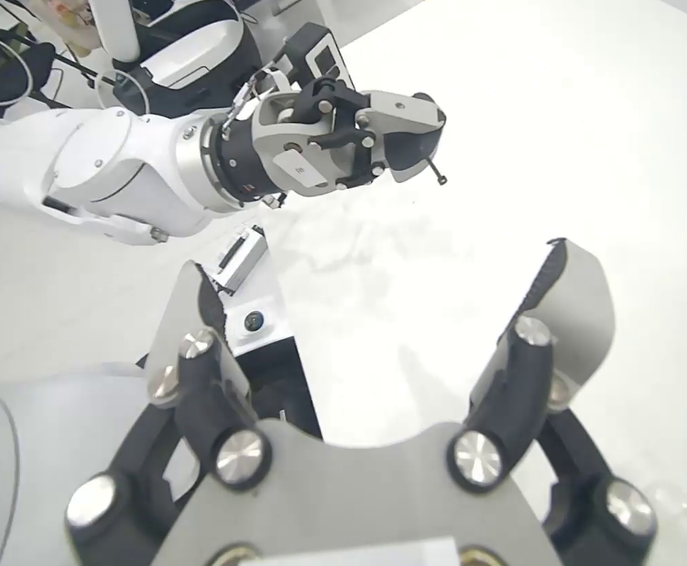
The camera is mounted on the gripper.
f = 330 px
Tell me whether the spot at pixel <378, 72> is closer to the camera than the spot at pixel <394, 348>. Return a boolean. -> false
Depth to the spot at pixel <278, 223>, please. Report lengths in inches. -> 16.2 inches
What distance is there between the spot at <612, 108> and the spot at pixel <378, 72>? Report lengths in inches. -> 12.1 inches
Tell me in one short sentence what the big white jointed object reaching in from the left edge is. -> It is a robot arm.
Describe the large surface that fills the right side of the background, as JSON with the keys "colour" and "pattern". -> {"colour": "white", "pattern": "plain"}
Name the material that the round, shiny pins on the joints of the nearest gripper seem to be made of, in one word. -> Metal
